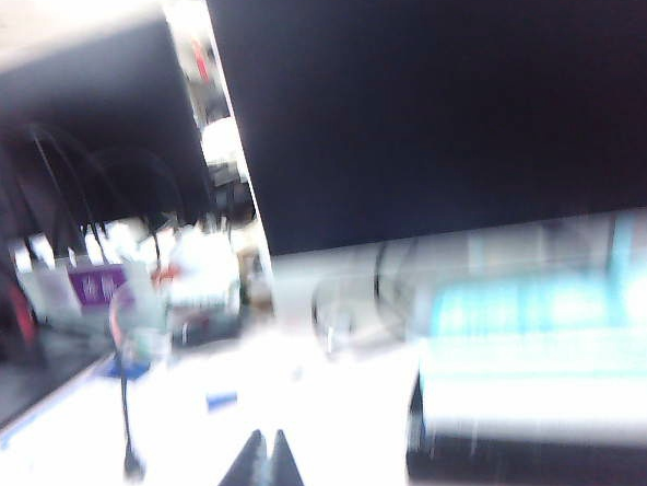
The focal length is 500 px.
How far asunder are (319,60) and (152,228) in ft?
1.819

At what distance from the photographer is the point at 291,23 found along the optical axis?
387mm

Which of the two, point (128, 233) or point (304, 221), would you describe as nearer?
point (304, 221)

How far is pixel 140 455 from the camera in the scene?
20.21 inches

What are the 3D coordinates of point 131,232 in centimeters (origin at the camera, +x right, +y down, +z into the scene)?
(-33.2, -1.8, 86.0)

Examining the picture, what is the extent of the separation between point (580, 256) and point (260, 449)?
1.587 feet

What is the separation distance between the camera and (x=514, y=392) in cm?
38.3

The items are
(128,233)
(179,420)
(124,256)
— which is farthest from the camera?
(128,233)

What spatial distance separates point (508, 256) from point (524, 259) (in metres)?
0.016

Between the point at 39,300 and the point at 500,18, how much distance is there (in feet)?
2.635

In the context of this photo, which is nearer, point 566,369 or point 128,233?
point 566,369

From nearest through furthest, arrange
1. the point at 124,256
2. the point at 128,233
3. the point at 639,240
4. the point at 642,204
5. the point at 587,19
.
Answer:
the point at 587,19
the point at 642,204
the point at 639,240
the point at 124,256
the point at 128,233

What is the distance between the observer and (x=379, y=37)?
0.379 meters

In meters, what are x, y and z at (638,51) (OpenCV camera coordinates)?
(0.221, -0.134, 0.351)

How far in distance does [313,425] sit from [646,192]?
0.367 m

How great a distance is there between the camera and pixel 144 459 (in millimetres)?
521

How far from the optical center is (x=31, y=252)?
0.842 meters

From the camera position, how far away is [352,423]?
0.499 m

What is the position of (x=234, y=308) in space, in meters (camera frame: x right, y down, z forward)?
(-0.139, 0.101, 0.772)

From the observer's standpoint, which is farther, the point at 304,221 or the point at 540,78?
the point at 304,221

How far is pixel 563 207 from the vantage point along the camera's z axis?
403 millimetres

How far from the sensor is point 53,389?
71.5cm

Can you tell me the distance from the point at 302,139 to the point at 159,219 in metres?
0.495
